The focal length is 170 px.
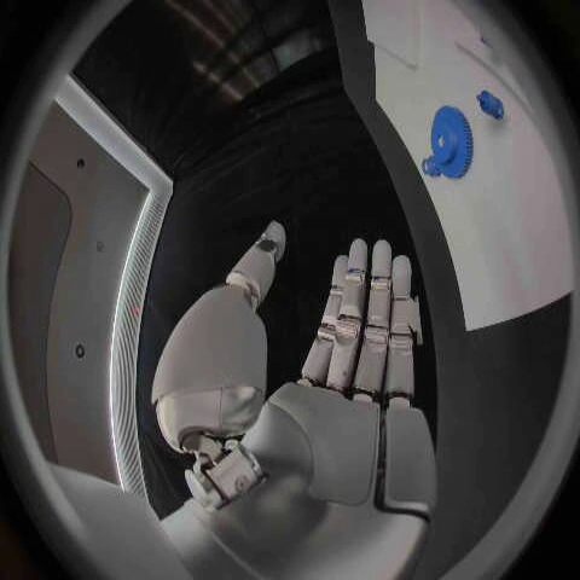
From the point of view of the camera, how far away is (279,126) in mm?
895

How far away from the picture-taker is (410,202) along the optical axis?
0.230 metres

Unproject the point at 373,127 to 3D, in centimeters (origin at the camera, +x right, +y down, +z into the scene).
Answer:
(19.3, -30.8, 28.4)

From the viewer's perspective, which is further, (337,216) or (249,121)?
(249,121)

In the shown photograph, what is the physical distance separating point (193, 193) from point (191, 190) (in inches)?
3.10

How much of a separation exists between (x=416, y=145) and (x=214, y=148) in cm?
155.4

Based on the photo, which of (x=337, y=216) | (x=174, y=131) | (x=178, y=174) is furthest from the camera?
(x=178, y=174)

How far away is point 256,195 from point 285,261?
0.372 meters

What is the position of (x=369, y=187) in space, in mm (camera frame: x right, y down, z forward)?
(321, -343, 590)

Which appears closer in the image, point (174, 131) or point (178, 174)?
point (174, 131)

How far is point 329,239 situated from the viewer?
601mm

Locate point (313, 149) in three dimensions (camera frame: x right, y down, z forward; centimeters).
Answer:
(11.1, -59.7, 74.0)

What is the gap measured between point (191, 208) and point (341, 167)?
1002mm

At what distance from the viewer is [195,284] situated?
2.527 ft

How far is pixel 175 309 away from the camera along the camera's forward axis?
78.4 centimetres

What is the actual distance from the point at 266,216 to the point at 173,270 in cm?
68.0

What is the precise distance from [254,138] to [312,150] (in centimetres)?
50.6

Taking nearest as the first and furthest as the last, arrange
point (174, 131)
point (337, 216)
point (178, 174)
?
1. point (337, 216)
2. point (174, 131)
3. point (178, 174)

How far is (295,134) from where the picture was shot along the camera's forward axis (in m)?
0.818

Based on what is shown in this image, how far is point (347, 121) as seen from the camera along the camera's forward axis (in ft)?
2.380

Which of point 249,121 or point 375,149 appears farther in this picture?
point 249,121

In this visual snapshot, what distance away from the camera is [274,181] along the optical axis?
30.06 inches

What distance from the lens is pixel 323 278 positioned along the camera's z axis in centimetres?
57.8
